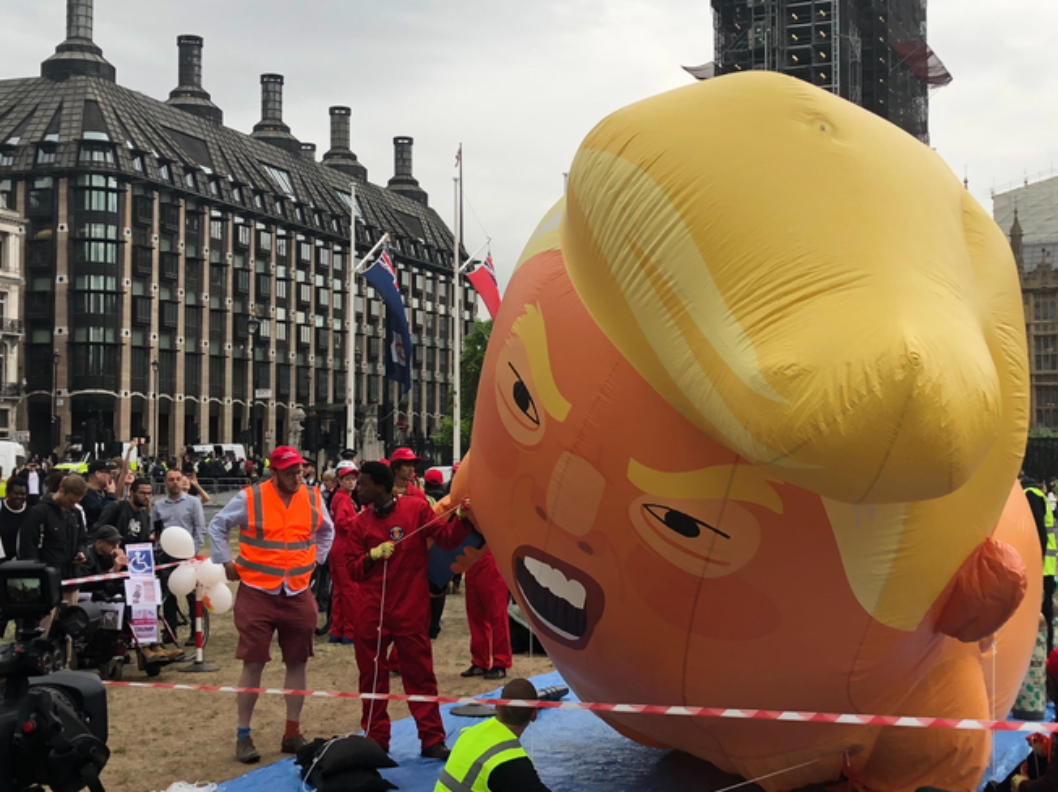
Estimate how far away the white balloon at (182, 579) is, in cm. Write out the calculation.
Edges: (183, 562), (183, 596)
True span ~ 30.0 cm
Apparent span = 596 - 562 = 34 px
Focal length ~ 1160 px
Distance from the camera = focal length * true span / apparent span = 1160 * 30.0 / 34 = 1023.5 cm
